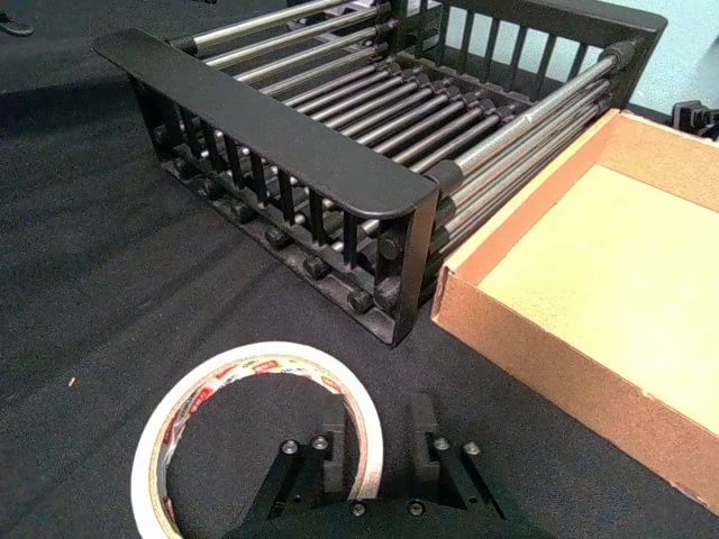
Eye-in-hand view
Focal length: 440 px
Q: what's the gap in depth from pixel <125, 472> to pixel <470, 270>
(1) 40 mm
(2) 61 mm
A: 1
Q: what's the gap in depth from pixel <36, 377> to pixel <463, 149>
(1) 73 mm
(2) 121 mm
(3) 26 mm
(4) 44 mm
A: 2
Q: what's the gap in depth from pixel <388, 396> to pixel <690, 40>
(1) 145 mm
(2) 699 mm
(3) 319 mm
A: 1
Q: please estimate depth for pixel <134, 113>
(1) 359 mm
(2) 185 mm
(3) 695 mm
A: 1
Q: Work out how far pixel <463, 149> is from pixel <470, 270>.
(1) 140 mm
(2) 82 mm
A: 1
